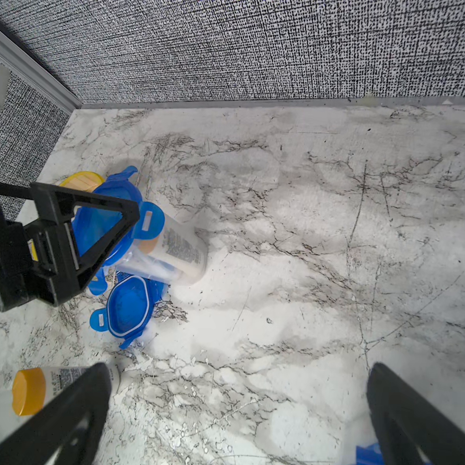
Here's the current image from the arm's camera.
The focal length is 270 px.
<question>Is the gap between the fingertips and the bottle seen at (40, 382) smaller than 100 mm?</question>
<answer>no</answer>
